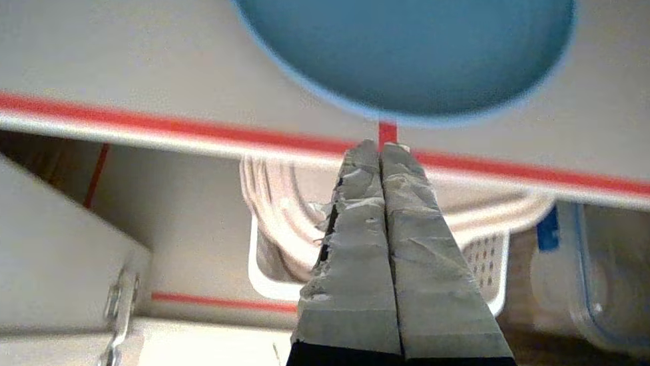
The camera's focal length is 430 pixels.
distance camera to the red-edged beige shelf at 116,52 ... 22.2 centimetres
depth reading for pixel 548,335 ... 48.5 centimetres
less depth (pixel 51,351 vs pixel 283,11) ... Pixel 283,11
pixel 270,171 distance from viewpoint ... 32.4 centimetres
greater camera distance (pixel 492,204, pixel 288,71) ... Pixel 492,204
